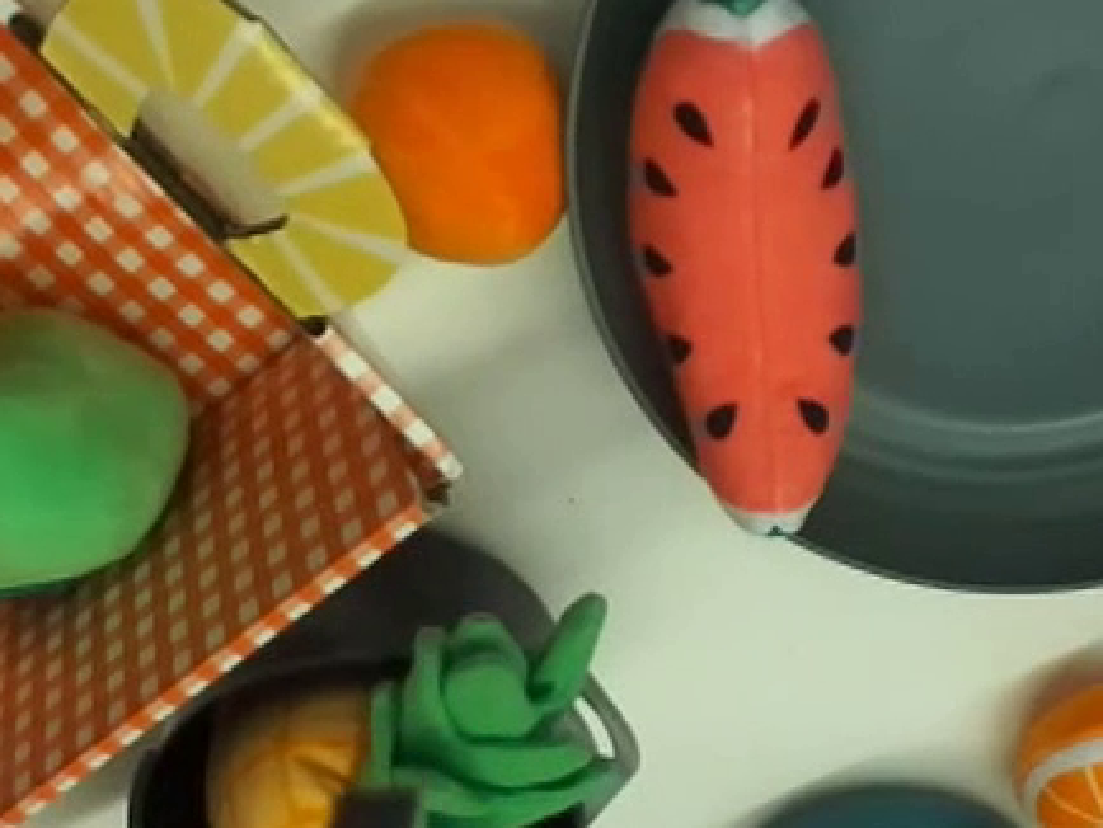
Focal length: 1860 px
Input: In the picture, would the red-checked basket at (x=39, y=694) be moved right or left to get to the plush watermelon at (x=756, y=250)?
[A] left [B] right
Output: [B]
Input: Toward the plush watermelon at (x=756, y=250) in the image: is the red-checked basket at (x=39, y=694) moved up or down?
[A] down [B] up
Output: [B]
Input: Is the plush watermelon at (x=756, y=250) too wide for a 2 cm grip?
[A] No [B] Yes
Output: [B]
